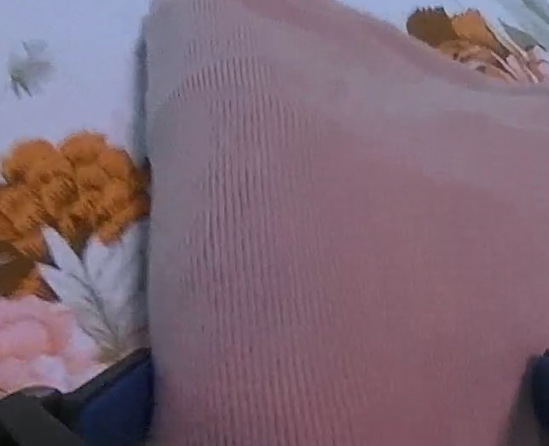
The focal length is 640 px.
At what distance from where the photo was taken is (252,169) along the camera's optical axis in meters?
0.151

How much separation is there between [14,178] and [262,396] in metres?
0.113

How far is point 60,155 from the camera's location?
19.8cm

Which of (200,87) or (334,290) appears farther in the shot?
(200,87)

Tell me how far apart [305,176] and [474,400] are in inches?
2.60

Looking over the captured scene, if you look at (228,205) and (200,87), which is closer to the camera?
(228,205)

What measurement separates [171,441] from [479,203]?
0.107 meters

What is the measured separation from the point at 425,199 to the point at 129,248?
0.086 meters

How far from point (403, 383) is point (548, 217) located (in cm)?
8.7

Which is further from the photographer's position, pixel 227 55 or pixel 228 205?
pixel 227 55

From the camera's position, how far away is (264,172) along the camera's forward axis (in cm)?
15.1

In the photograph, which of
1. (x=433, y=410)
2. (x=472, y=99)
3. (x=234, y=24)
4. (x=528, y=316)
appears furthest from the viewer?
(x=472, y=99)

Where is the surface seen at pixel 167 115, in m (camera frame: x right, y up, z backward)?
(-0.029, 0.029, -0.171)

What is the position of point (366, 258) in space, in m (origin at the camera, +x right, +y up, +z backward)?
(0.021, -0.008, -0.146)

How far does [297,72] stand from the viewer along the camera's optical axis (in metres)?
0.178

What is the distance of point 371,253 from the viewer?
0.148 metres

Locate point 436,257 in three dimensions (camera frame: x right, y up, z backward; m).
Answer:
(0.040, -0.009, -0.156)

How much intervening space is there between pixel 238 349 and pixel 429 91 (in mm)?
124

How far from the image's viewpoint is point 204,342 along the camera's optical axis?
0.428 ft

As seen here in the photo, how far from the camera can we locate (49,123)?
204mm

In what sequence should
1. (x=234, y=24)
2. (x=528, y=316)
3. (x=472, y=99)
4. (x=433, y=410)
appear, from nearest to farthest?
1. (x=433, y=410)
2. (x=528, y=316)
3. (x=234, y=24)
4. (x=472, y=99)

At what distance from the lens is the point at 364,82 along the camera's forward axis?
0.192 m

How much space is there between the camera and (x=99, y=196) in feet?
0.634
